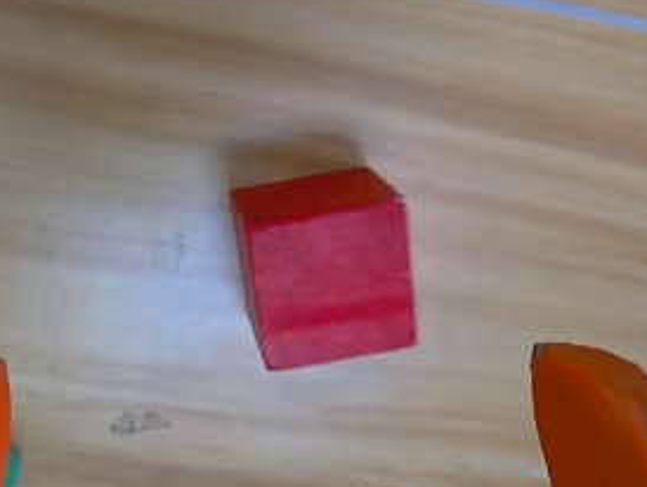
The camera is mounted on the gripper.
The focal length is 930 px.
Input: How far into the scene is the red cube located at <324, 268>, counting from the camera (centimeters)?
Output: 23.5 centimeters.
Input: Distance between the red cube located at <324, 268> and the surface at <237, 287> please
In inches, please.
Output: 1.8 inches.
